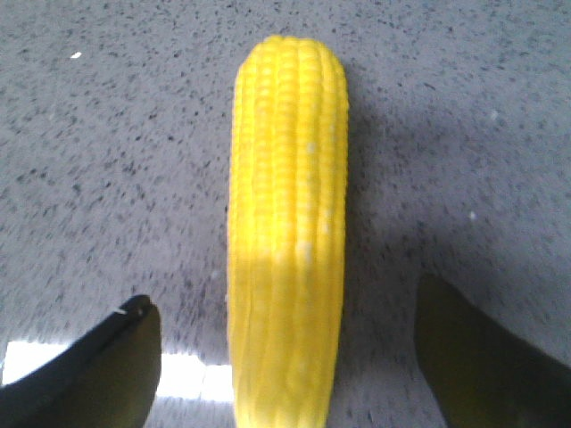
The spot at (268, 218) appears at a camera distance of 165 millimeters.
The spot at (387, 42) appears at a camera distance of 224 millimeters.
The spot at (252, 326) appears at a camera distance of 162 millimeters.
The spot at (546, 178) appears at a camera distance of 215 millimeters.
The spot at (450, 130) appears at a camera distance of 218 millimeters.
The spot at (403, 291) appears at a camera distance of 205 millimeters.
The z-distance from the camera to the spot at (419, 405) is 198 millimeters.
